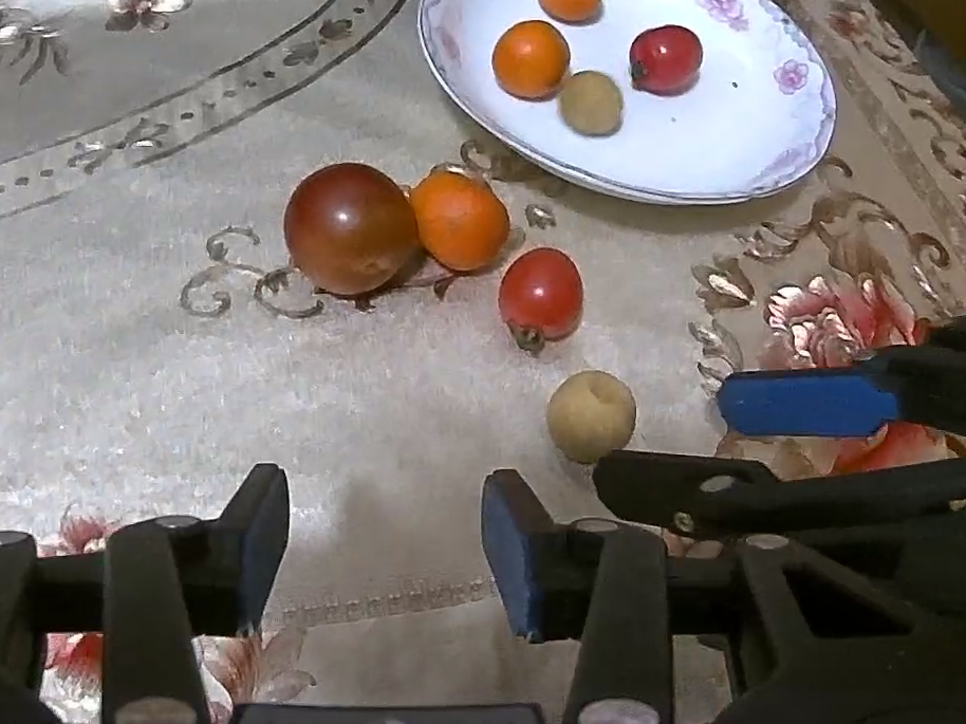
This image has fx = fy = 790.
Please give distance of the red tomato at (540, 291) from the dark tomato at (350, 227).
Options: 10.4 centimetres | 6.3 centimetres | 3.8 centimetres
6.3 centimetres
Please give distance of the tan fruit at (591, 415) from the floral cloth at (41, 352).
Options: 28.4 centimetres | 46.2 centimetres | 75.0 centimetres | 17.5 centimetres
17.5 centimetres
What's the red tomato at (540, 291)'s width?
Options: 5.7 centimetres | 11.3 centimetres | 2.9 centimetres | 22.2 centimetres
2.9 centimetres
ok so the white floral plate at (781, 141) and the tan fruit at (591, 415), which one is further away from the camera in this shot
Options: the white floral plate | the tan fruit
the white floral plate
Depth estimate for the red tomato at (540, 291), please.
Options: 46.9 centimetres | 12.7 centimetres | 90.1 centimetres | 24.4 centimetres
24.4 centimetres
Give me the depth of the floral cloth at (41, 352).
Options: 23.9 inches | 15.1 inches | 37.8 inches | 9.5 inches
9.5 inches
